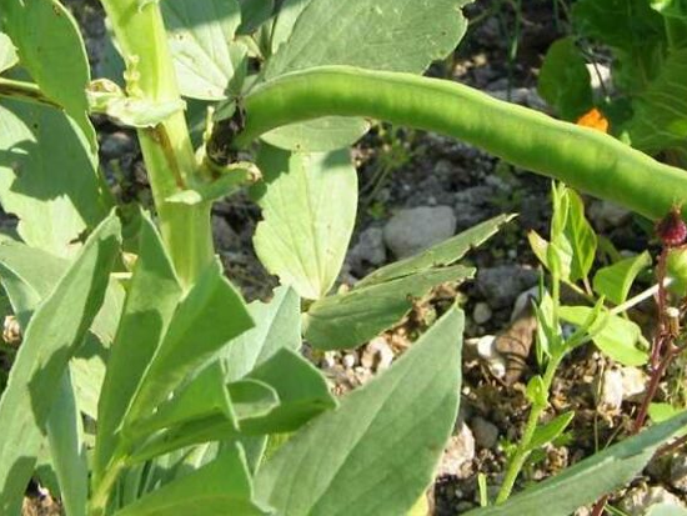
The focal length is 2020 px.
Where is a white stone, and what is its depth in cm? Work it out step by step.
Location: (419, 229)
Edges: (386, 241), (455, 215)
Apparent size = √((455 - 386)² + (241 - 215)²) = 74 px
True size ≈ 3.4 cm
Distance from the camera = focal length · true size / apparent size = 2020 · 3.4 / 74 = 92.8 cm
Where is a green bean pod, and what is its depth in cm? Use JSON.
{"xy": [511, 145], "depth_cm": 67.8}
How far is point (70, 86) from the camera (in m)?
0.684
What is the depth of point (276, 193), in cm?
79.7
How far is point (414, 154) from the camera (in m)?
0.959
